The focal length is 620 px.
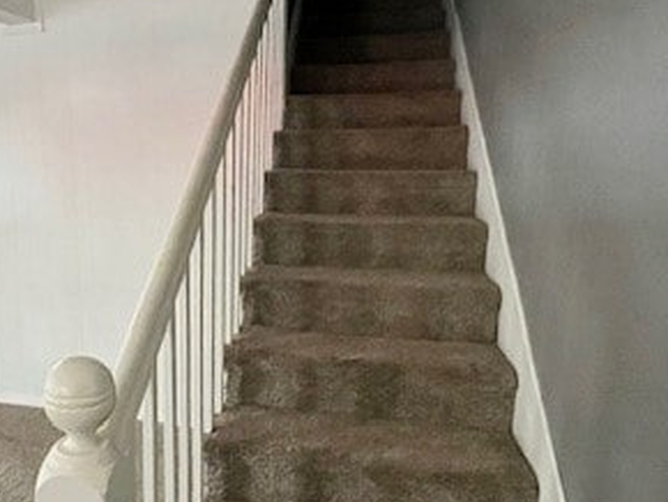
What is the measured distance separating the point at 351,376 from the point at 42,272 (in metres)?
2.02

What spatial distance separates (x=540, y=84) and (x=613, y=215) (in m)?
0.57

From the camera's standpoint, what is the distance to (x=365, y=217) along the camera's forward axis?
237 centimetres

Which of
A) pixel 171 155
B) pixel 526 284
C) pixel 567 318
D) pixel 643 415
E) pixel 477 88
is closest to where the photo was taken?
pixel 643 415

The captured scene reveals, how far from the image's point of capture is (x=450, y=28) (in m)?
3.09

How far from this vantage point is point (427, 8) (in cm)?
334

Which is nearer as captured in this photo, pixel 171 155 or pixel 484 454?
pixel 484 454

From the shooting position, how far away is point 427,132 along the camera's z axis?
8.42 feet

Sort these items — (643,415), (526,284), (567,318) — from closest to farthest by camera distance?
(643,415)
(567,318)
(526,284)

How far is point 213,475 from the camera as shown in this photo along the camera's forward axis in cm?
164

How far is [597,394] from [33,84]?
282cm

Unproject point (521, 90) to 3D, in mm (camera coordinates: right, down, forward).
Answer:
(499, -456, 1875)

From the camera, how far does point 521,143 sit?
1.87 metres

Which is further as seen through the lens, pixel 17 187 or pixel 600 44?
pixel 17 187

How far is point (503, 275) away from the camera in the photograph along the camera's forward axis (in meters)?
2.03

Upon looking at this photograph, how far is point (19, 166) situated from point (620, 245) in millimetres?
2804

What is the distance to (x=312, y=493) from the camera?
1.66 m

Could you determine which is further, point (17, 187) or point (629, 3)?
point (17, 187)

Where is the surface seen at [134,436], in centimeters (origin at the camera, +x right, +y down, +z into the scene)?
(-34, 31, 98)

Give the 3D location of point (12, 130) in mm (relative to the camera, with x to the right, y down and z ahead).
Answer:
(-1697, -640, 2948)

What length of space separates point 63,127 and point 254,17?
1.42m

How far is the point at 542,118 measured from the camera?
1.69m

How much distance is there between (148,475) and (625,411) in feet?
2.95
